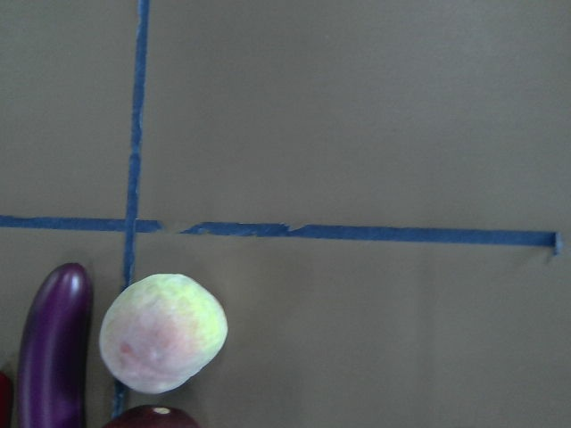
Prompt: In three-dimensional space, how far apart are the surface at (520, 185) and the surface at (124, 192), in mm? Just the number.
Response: 296

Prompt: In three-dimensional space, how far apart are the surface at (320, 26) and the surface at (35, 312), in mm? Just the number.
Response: 303

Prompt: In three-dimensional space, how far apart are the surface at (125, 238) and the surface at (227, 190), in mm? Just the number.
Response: 93

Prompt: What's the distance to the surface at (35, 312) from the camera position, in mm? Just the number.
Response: 302

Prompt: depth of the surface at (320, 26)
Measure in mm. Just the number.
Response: 318

